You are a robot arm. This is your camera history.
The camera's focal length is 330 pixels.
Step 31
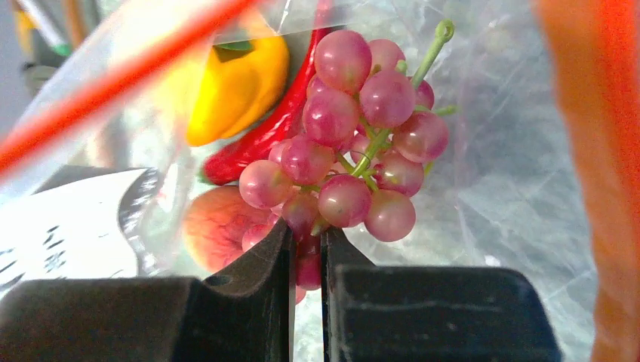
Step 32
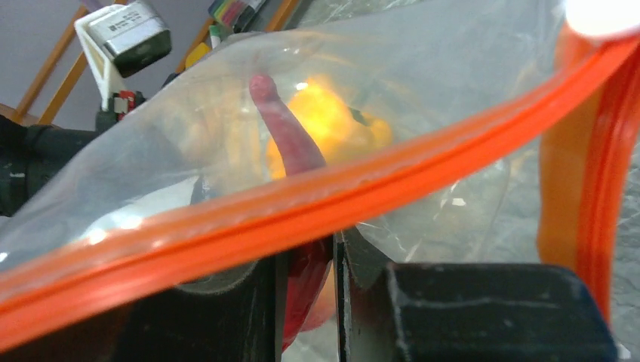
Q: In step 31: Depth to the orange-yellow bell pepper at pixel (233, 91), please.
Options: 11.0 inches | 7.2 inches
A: 7.2 inches
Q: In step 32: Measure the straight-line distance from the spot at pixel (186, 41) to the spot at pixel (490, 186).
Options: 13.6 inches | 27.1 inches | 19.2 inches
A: 19.2 inches
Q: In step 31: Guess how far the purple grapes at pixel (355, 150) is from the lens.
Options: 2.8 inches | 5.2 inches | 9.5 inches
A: 5.2 inches
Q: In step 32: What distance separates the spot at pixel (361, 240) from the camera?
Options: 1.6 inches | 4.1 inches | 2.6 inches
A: 4.1 inches
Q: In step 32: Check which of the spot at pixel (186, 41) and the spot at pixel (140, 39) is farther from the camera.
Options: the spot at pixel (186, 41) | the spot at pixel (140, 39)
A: the spot at pixel (186, 41)
